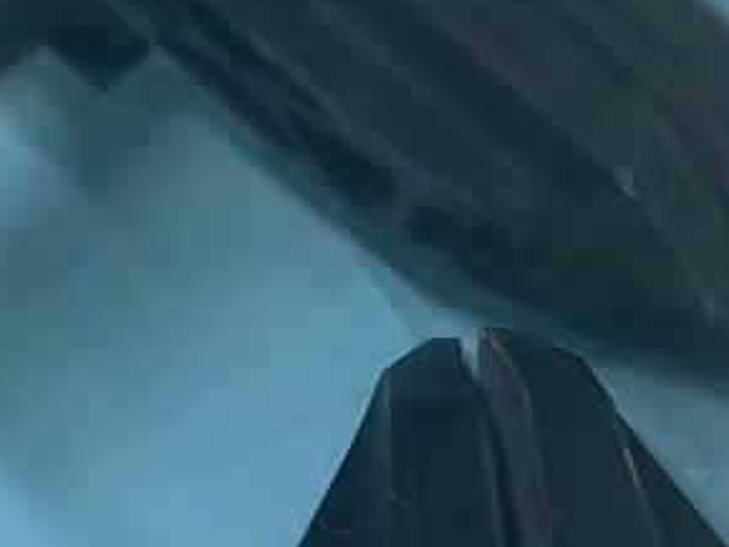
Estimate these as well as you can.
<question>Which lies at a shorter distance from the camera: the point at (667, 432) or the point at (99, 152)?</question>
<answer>The point at (667, 432)</answer>
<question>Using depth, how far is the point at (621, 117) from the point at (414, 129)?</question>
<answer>~1.7 cm</answer>
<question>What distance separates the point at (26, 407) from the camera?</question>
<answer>~10.2 cm</answer>
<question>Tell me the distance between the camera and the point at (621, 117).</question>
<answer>~8.1 cm</answer>
